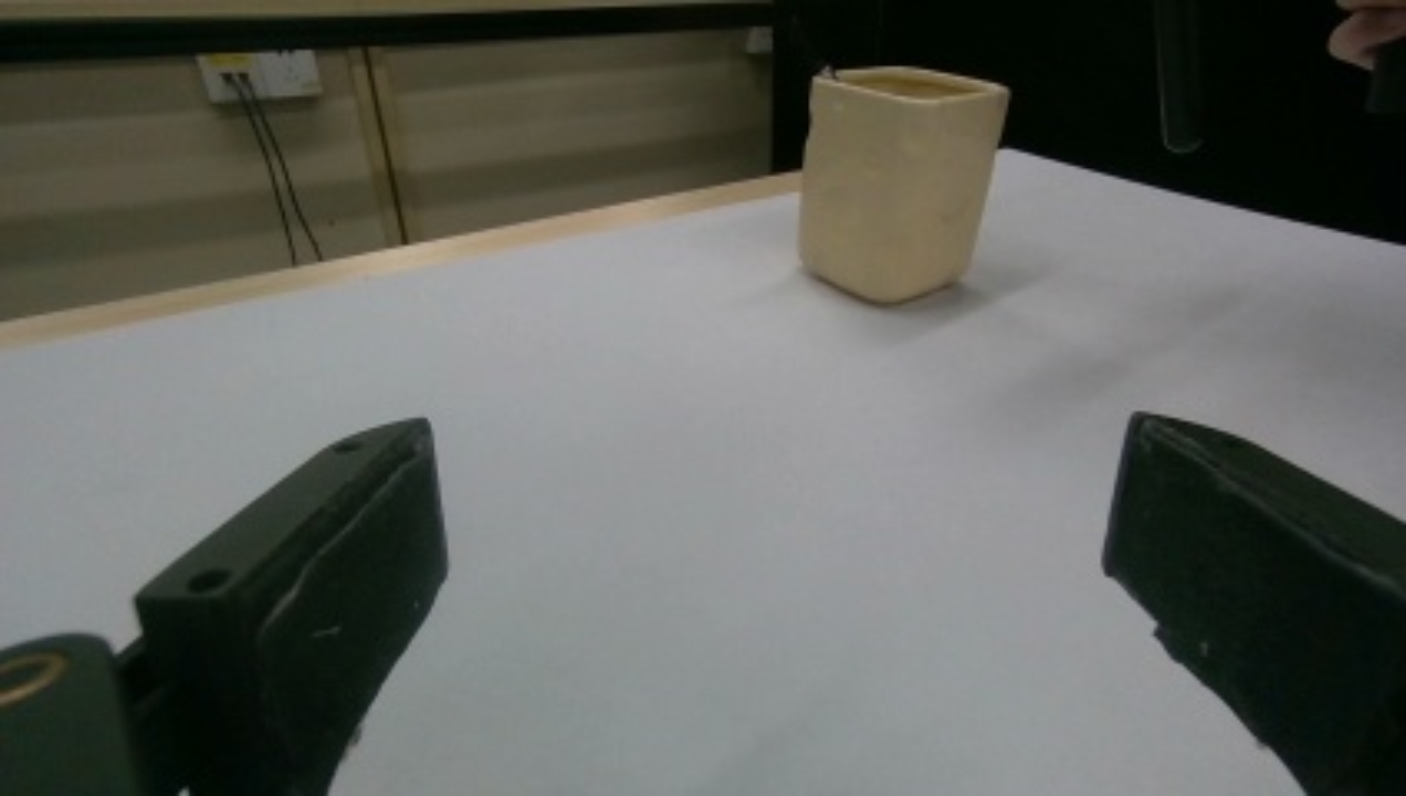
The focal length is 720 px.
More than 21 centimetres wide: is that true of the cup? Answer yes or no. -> No.
